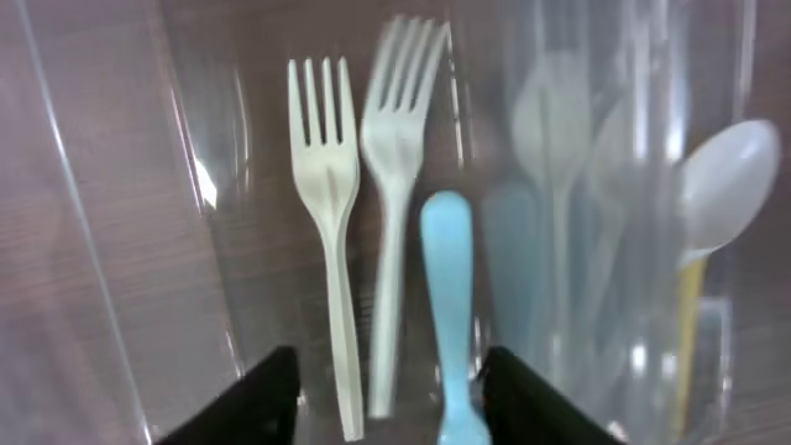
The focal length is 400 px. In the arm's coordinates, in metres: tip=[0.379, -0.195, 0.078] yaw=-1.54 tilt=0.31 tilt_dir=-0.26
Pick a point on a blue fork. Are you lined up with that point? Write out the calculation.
Blue fork: pixel (446, 297)
Where the gripper would land: (375, 268)
Error right in the picture ≈ 0.032 m
Error up in the picture ≈ -0.012 m
Picture right, in the arm's axes = (cos(yaw), sin(yaw)) = (cos(-1.54), sin(-1.54)) = (0.031, -1.000)
Picture up, in the arm's axes = (-sin(yaw), cos(yaw)) = (1.000, 0.031)
Move = error right · picture right + error up · picture up = 0.032 · (0.031, -1.000) + (-0.012) · (1.000, 0.031) = (-0.011, -0.032) m
Goal = tip + move = (0.379, -0.195) + (-0.011, -0.032) = (0.368, -0.227) m
Distance to move = √((-0.011)² + (-0.032)²) = 0.034 m
Lined up (within 0.02 m)? 0.034 ≥ 0.02, so no
